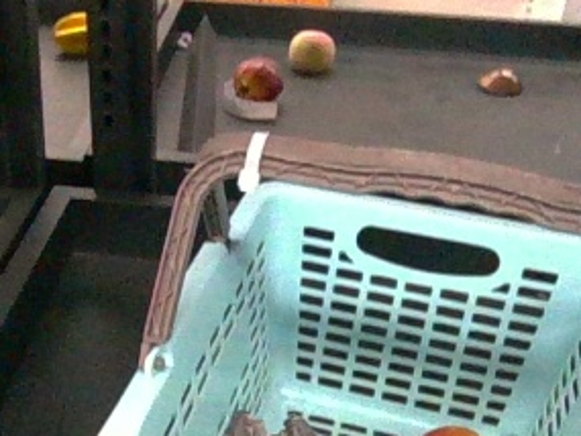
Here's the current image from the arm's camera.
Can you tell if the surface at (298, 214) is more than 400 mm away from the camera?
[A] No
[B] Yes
[B]
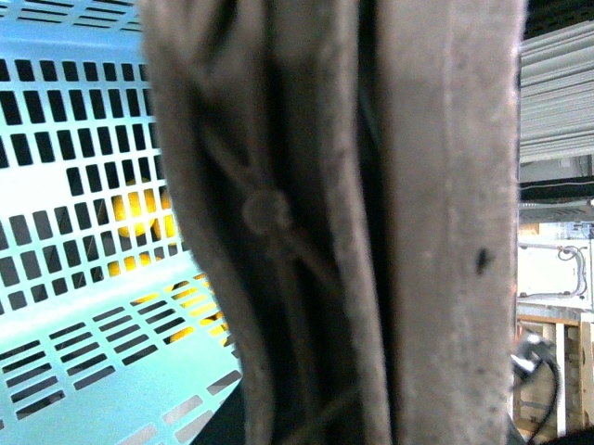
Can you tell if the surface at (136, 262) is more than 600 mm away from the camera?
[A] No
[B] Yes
[A]
